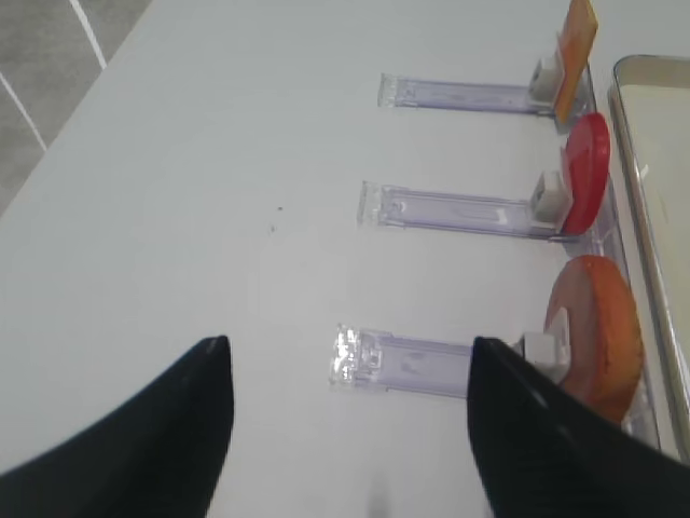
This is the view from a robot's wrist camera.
What's the z-distance of the spot at pixel column 15, row 112 from the camera? Report lengths in mm. -> 499 mm
please estimate depth for the spot at pixel column 430, row 386
Report lengths in mm. -> 321 mm
How do the spot at pixel column 84, row 90 and the spot at pixel column 271, row 178 compare, which is closer to the camera? -> the spot at pixel column 271, row 178
What's the camera depth reading for the spot at pixel column 343, row 235? Report lengths in mm. -> 392 mm
Please give distance of the spot at pixel column 430, row 386 from the spot at pixel column 271, row 178. Report lengths in mm. -> 208 mm
